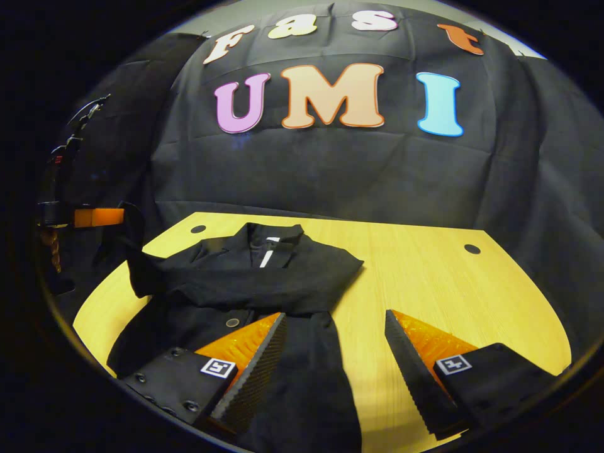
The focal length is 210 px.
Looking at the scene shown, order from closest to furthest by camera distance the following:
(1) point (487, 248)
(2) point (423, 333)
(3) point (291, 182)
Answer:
(2) point (423, 333)
(1) point (487, 248)
(3) point (291, 182)

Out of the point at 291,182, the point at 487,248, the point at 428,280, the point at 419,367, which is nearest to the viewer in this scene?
the point at 419,367

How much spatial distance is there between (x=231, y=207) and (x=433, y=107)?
92.5cm

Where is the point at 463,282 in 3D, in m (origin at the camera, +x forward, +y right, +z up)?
(0.314, 0.326, -0.124)

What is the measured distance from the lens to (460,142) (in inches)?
19.51

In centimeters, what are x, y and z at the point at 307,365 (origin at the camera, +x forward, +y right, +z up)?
(19.6, -0.1, -18.8)

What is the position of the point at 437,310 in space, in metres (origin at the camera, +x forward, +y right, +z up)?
(0.262, 0.221, -0.155)

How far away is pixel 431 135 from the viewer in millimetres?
534

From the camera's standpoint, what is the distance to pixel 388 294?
32.0 centimetres

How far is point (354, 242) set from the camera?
0.501m

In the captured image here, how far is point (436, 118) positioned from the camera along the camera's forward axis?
0.499m

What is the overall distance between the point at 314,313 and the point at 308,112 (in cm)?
71.8

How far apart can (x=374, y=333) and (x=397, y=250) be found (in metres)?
0.273

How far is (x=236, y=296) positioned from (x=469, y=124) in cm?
85.5

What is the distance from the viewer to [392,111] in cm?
55.2

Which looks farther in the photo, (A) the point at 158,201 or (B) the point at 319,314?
(A) the point at 158,201

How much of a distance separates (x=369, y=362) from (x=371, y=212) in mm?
608

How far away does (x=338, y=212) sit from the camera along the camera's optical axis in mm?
769

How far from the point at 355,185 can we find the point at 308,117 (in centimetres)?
33.6

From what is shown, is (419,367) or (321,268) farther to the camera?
(321,268)

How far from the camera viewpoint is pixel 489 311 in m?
0.225

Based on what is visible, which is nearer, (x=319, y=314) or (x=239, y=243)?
(x=319, y=314)

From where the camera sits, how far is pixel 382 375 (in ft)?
0.571
